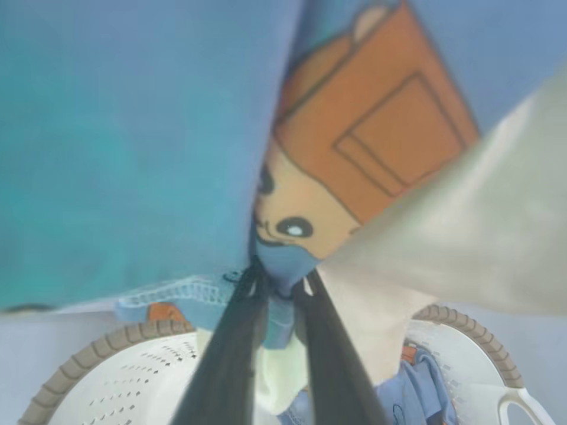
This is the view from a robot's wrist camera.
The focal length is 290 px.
Quick one: pixel (463, 338) or pixel (92, 370), which is farther out from the camera? Tell me briefly. Answer: It would be pixel (463, 338).
Tell me the distance between pixel (92, 370) and pixel (95, 358). Tell me briefly. Answer: Somewhere around 0.3 inches.
Could you estimate how far pixel (95, 358) is from the camera? Tell me briefly. Answer: About 5.1 inches from the camera.
I want to know how far pixel (84, 367) is from the camera. Tell me briefly. Answer: Roughly 4.9 inches.
How far into the scene is pixel (426, 335), counting from the camera? Tell me briefly. Answer: 7.8 inches from the camera.
camera to pixel (561, 336) distance pls
Tell me briefly. Answer: Depth: 14.7 inches.
What's the 3D distance pixel (561, 336) to pixel (463, 338)? Tell me briefly. Answer: They're about 12.9 inches apart.
